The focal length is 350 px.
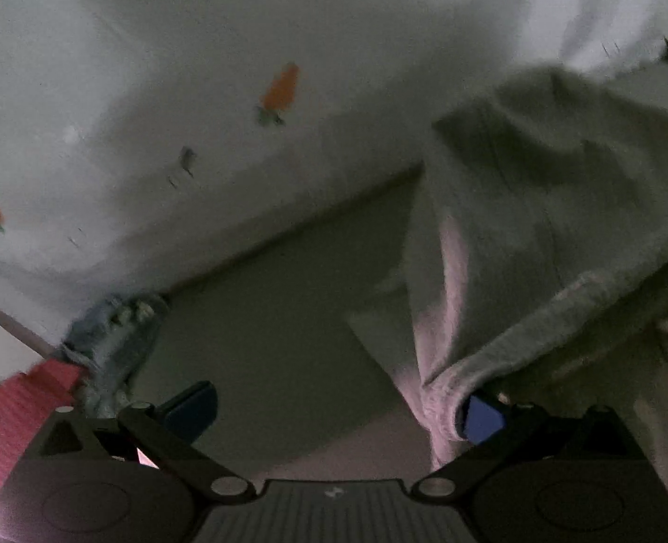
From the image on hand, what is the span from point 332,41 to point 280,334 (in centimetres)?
28.7

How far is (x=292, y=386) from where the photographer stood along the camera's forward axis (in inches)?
11.66

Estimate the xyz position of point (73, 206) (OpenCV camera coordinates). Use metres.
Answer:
(-0.305, -0.084, 0.324)

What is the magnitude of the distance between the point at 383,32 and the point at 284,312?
29.8 cm

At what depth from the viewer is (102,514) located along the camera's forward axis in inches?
1.64

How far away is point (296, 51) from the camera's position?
0.261m

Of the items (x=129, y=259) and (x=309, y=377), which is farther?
(x=129, y=259)

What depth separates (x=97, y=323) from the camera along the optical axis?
440 mm

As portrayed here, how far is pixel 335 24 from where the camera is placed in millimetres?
248

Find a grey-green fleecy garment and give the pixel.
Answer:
(545, 223)

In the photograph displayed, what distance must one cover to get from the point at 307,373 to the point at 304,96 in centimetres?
24.7

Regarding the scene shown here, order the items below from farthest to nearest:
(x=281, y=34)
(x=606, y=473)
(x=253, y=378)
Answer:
(x=253, y=378) > (x=281, y=34) > (x=606, y=473)

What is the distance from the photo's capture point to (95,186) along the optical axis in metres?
0.315

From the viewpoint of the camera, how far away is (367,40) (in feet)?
0.844

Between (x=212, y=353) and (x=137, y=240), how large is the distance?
0.163 meters

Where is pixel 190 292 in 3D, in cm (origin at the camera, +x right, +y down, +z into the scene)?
(-20.2, 2.7, 46.5)

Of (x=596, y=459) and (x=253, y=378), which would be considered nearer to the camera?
(x=596, y=459)

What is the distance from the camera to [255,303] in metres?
0.417
